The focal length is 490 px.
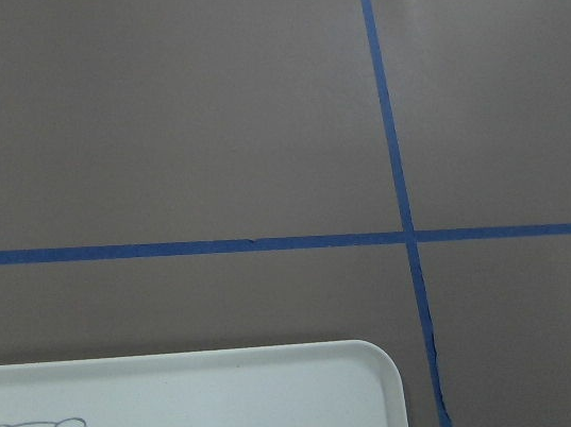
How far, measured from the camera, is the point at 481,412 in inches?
15.15

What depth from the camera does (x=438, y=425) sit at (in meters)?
0.374

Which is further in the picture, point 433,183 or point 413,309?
point 433,183

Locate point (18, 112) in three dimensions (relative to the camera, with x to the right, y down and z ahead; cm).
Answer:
(-20.1, -7.7, 36.6)

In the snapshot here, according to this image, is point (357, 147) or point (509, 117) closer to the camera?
point (357, 147)

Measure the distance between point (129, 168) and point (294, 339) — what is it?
0.179 m

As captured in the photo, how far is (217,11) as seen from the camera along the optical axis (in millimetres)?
437

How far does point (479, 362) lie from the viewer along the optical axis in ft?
1.302

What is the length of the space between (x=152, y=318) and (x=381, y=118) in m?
0.259

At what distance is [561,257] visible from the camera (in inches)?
17.59

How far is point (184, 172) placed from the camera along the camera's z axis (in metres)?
0.384

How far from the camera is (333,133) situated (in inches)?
16.85

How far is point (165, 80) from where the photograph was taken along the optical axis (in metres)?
0.404

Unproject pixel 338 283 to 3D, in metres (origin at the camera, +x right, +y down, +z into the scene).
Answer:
(0.041, 0.054, 0.388)

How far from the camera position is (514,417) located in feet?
1.279

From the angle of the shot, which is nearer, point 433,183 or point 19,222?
point 19,222

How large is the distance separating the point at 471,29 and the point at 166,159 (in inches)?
13.31

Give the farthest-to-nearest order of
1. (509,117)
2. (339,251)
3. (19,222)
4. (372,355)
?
1. (509,117)
2. (339,251)
3. (372,355)
4. (19,222)

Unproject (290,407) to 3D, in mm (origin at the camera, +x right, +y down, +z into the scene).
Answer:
(4, 137, 351)

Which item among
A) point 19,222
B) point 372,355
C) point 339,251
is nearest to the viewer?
point 19,222

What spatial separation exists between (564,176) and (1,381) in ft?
1.622

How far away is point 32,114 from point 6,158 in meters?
0.040

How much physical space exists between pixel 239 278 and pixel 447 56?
11.85 inches
